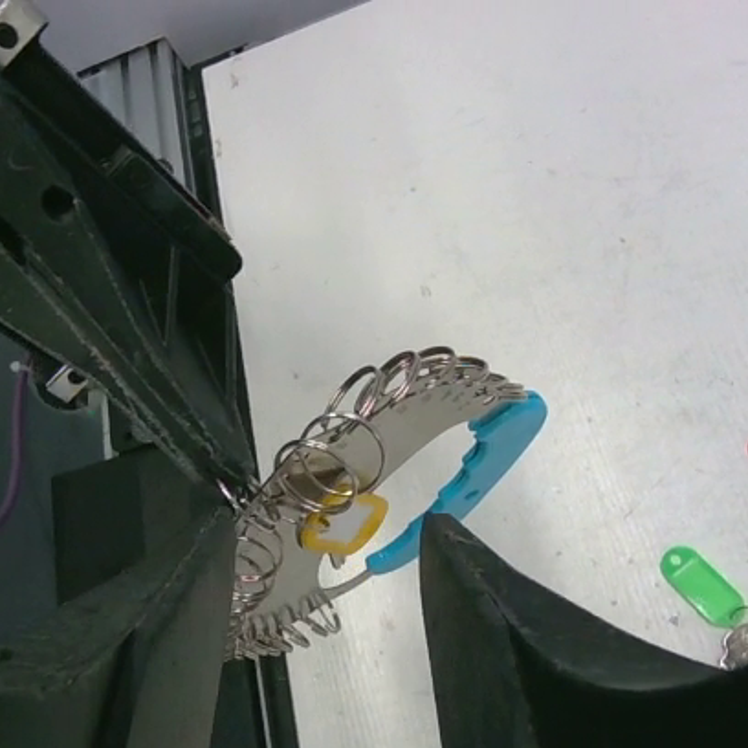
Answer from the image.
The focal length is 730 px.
Prompt: Which half of the photo should I crop off to remove the short blue segment, right or left?
Response: right

Prompt: If air were blown at the short blue segment from the outside inward toward the photo's middle, which way would the short blue segment be pushed, left or right?
Response: left

